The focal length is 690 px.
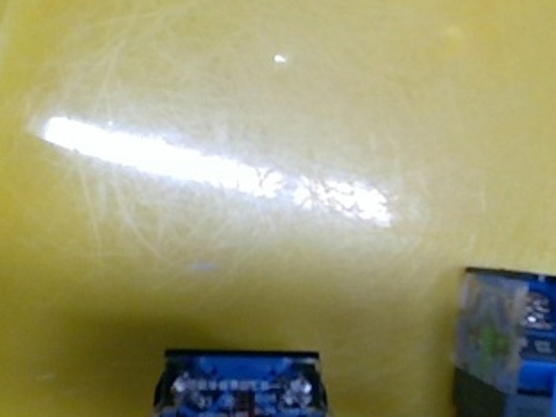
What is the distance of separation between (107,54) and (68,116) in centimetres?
1.8

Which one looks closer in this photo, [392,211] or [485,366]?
[485,366]

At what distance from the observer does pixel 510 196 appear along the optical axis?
0.568 ft

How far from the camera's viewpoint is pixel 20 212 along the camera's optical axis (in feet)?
0.54

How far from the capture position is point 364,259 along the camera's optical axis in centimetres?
17.0

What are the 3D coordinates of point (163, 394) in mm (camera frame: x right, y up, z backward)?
(-23, -37, -138)

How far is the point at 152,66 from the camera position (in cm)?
16.8

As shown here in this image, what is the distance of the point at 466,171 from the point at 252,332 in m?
0.07

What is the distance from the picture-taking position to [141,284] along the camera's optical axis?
6.53 inches

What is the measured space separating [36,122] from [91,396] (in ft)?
0.22

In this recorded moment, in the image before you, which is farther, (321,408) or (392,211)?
(392,211)

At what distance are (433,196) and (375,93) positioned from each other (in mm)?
30

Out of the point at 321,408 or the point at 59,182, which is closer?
the point at 321,408

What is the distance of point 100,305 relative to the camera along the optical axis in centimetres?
16.5

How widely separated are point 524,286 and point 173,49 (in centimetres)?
9.8

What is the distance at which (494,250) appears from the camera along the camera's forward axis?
17.2 cm

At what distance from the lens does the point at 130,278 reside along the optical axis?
16.6 centimetres

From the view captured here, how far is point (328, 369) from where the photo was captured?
0.17 m

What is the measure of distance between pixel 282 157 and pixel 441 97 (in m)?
0.04

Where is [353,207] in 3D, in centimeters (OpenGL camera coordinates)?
(1.9, 0.0, -17.0)

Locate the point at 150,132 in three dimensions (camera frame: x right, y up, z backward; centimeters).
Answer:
(-3.1, 1.8, -16.7)
